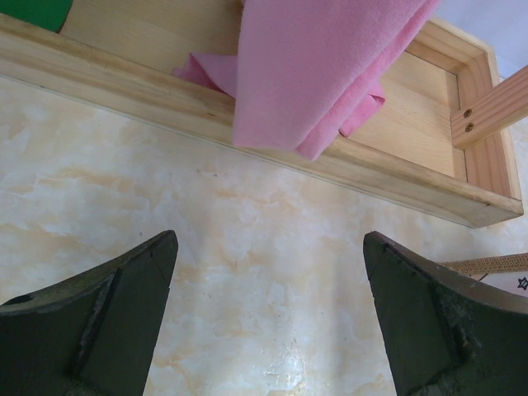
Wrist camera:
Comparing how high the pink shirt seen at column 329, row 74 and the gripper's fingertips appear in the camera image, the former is higher.
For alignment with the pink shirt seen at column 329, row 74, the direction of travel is right.
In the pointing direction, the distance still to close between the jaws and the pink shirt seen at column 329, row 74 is 4.0 cm.
